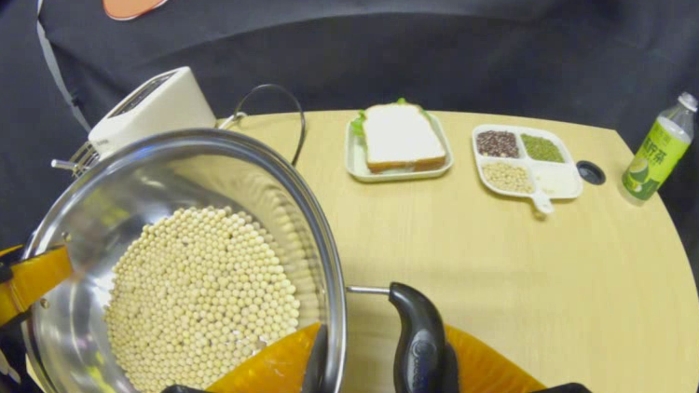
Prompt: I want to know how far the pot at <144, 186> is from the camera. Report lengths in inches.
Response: Roughly 8.2 in from the viewpoint.

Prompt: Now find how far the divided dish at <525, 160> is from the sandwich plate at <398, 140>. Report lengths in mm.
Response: Looks like 187 mm.

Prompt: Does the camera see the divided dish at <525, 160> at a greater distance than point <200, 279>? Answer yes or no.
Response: Yes

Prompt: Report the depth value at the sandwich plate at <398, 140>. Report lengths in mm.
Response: The camera is 397 mm from the sandwich plate at <398, 140>.

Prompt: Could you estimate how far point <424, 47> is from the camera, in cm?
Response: Maybe 51.0 cm.

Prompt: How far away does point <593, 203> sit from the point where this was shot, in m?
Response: It's roughly 0.322 m from the lens.

